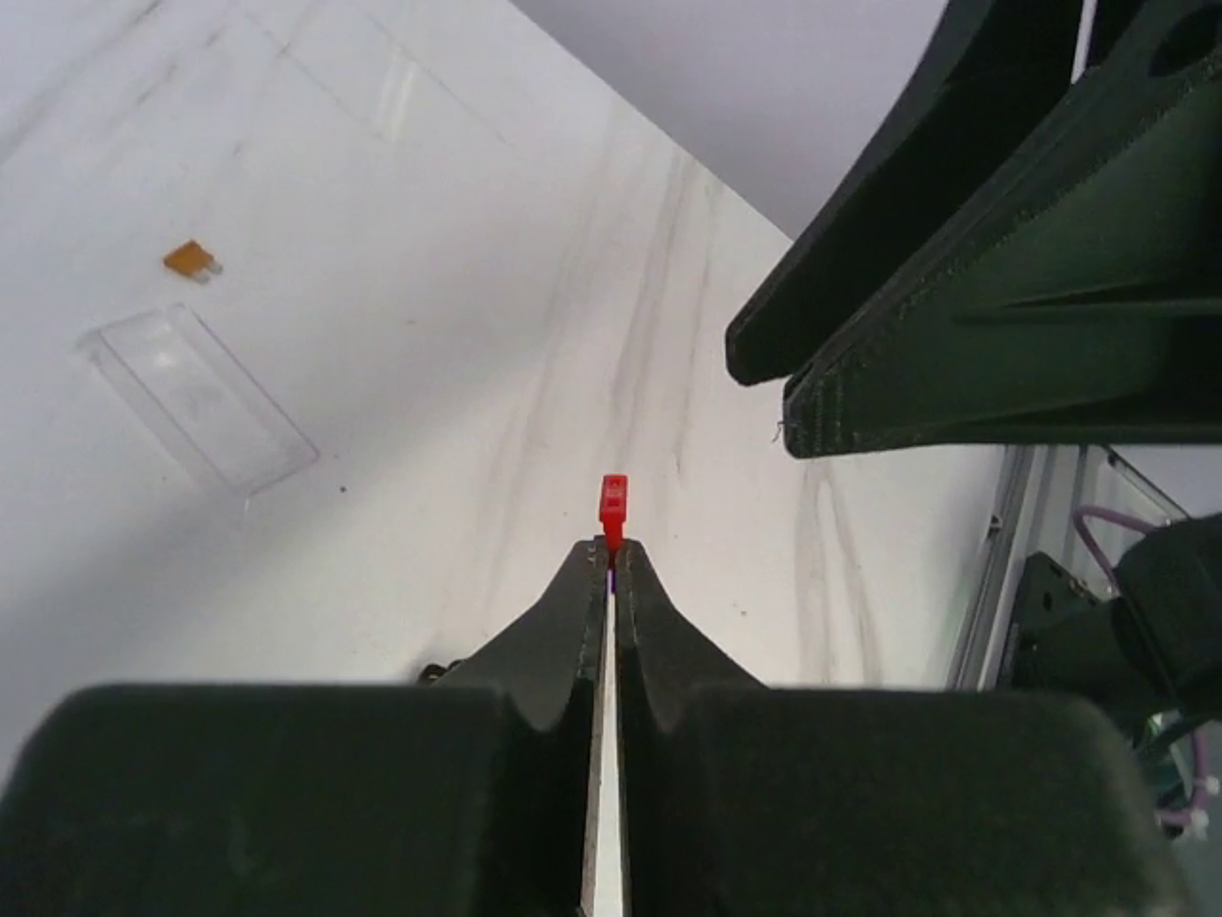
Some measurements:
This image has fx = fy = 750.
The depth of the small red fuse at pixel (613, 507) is 0.14 m.
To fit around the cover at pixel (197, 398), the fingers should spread 0.05 m.
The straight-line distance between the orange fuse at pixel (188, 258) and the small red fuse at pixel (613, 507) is 0.30 m.
